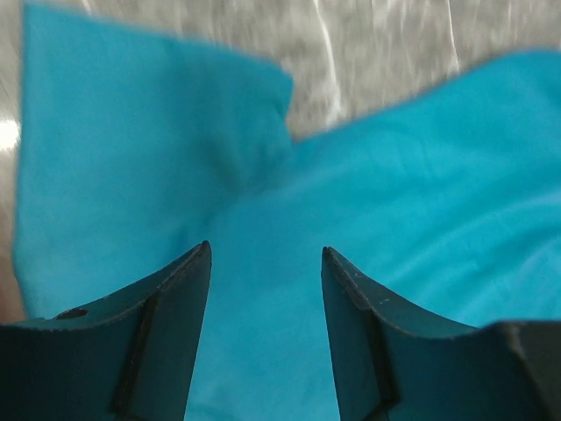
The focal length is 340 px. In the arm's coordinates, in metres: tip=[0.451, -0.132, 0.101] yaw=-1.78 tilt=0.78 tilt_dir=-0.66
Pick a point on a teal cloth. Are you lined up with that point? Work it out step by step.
Teal cloth: at (159, 149)
Spot straight below the gripper: (222, 216)
Error right in the image ≈ -0.037 m
Error up in the image ≈ 0.043 m
Image right, in the arm's axes = (cos(yaw), sin(yaw)) = (cos(-1.78), sin(-1.78)) = (-0.208, -0.978)
Image up, in the arm's axes = (-sin(yaw), cos(yaw)) = (0.978, -0.208)
Move = error right · image right + error up · image up = -0.037 · (-0.208, -0.978) + 0.043 · (0.978, -0.208) = (0.050, 0.027) m
Goal = tip + move = (0.451, -0.132) + (0.050, 0.027) = (0.501, -0.105) m
Length of the move = √(0.050² + 0.027²) = 0.057 m
Lined up (within 0.02 m)? 0.057 ≥ 0.02, so no
